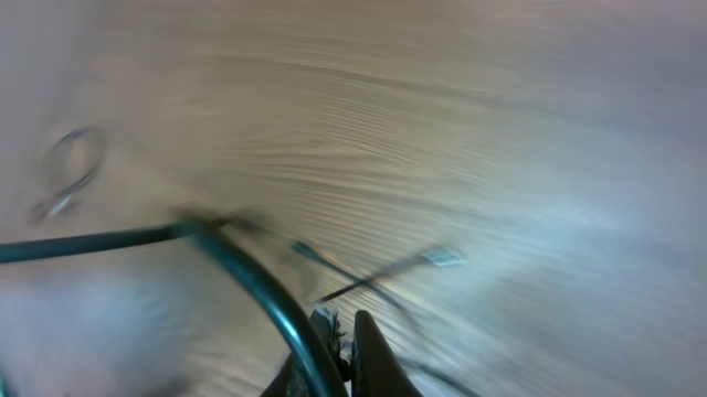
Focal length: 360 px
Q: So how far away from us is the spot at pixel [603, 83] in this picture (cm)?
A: 31.9
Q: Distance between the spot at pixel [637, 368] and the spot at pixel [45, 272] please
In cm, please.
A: 83.9
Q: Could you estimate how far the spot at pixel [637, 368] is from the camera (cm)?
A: 26.6
